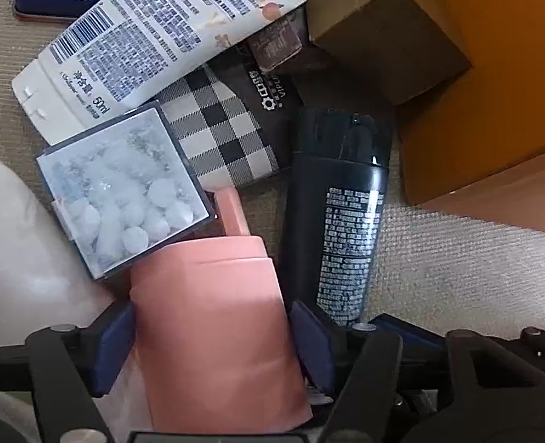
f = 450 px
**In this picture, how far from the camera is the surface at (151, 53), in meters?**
0.149

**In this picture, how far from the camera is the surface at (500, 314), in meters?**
0.224

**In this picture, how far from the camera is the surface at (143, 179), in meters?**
0.146

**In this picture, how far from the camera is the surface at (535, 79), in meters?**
0.132

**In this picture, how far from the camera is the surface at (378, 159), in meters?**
0.166

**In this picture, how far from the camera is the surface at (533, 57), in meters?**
0.132

